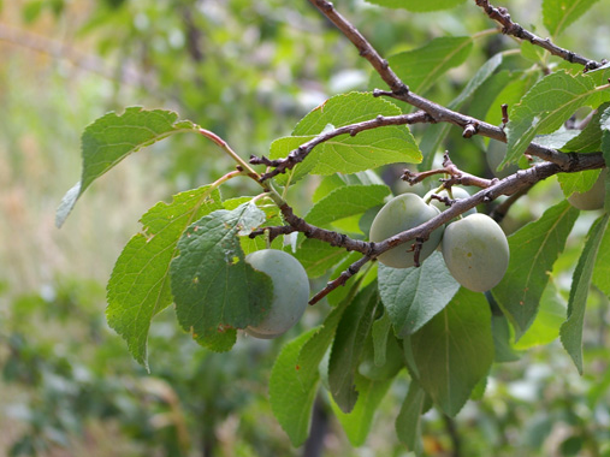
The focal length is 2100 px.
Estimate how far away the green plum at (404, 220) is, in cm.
90.0
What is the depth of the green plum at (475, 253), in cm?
89.4
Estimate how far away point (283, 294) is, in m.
0.89
